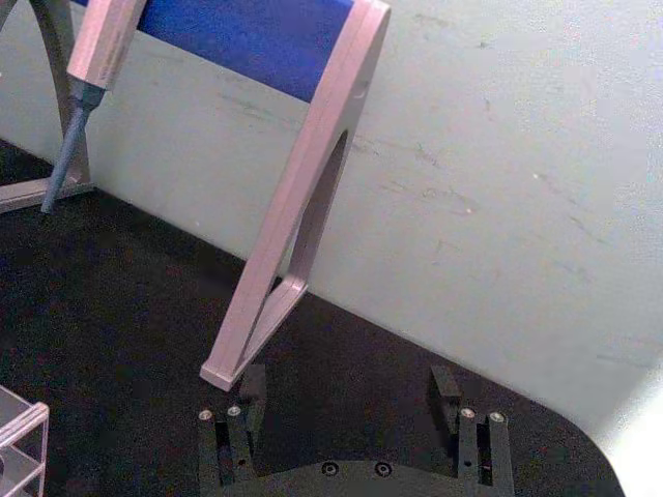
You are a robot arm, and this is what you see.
In this image, the depth of the point at (388, 267) is roughly 17 in.
The point at (95, 139) has a depth from the camera of 18 in.
Given the point at (445, 313) and the point at (82, 84), the farther one from the lens is the point at (445, 313).
